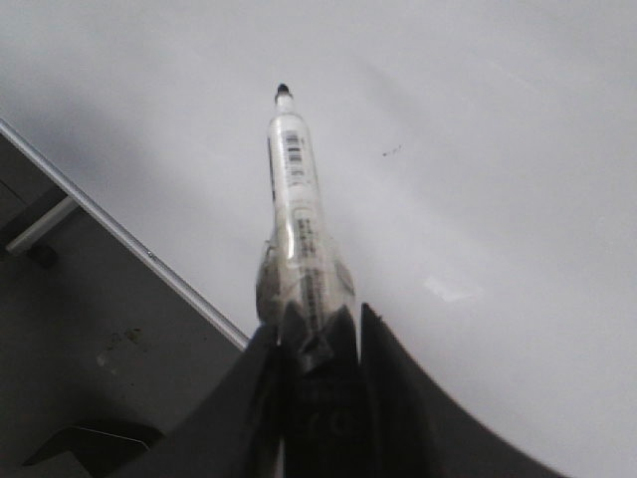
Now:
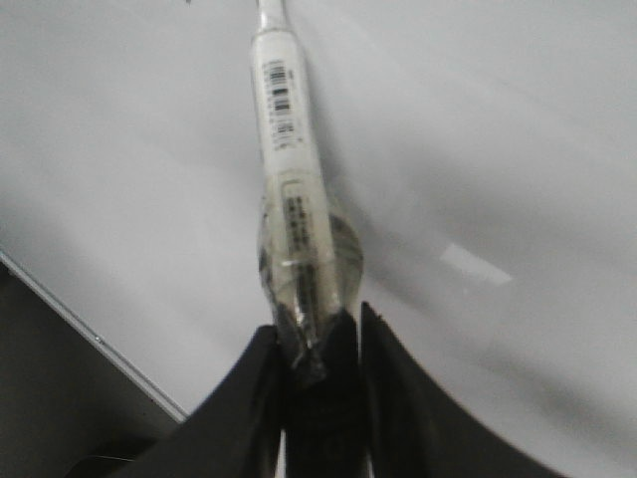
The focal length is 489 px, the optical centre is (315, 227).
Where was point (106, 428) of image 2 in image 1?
[84, 409]
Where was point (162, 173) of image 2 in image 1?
[258, 85]
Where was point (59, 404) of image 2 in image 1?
[38, 383]
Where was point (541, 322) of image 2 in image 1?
[527, 163]
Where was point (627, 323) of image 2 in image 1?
[579, 153]
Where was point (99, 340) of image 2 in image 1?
[149, 254]
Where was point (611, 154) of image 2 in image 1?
[574, 42]
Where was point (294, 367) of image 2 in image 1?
on the gripper
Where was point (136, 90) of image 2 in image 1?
[253, 19]
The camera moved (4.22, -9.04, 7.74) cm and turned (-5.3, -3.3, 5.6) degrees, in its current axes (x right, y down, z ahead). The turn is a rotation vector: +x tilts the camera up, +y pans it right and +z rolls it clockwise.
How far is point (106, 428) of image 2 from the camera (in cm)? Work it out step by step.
In image 1: (84, 409)
Lens distortion: small
Without the rotation = (84, 409) rotated by (5.3, 3.3, -5.6) degrees = (139, 374)
Shift in y = 374 − 428 = -54 px
Pixels from centre = 374 − 227 = 147 px
Depth = (focal length × move down − pixels from centre × move ahead) / shift = (489 × (-9.04) − 147 × 7.74) / (-54) = (-4420.56 − 1137.78) / (-54) = -5558.34 / (-54) = 102.9 cm
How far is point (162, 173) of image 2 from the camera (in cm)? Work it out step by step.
In image 1: (258, 85)
Lens distortion: small
Without the rotation = (258, 85) rotated by (5.3, 3.3, -5.6) degrees = (269, 41)
Shift in y = 41 − 173 = -132 px
Pixels from centre = 41 − 227 = -186 px
Depth = (focal length × move down − pixels from centre × move ahead) / shift = (489 × (-9.04) − (-186) × 7.74) / (-132) = (-4420.56 − (-1439.64)) / (-132) = -2980.92 / (-132) = 22.6 cm
